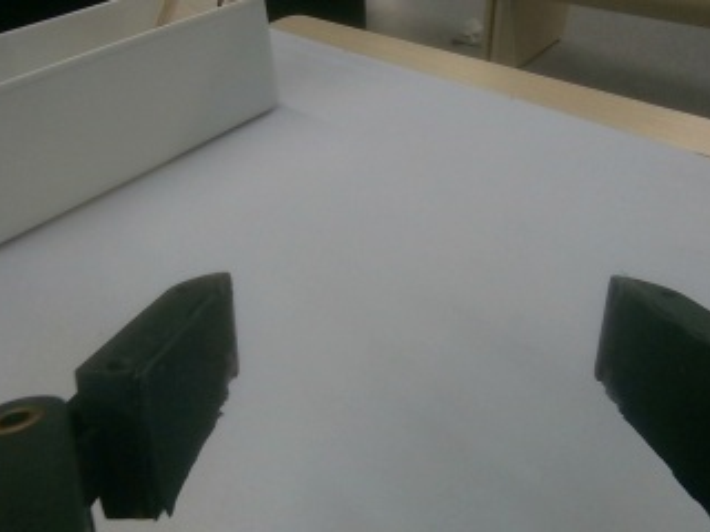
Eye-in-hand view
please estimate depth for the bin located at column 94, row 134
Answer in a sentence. The estimated depth of the bin located at column 94, row 134 from the camera is 330mm.
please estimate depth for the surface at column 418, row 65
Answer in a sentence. The estimated depth of the surface at column 418, row 65 from the camera is 525mm.
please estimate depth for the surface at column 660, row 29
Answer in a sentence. The estimated depth of the surface at column 660, row 29 from the camera is 2067mm.
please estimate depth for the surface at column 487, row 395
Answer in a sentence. The estimated depth of the surface at column 487, row 395 from the camera is 217mm.
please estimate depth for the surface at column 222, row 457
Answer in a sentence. The estimated depth of the surface at column 222, row 457 from the camera is 211mm.
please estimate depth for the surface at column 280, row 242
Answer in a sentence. The estimated depth of the surface at column 280, row 242 from the camera is 306mm.
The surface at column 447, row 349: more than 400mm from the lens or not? no
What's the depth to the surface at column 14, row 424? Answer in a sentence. From where the picture was taken, the surface at column 14, row 424 is about 63mm away.
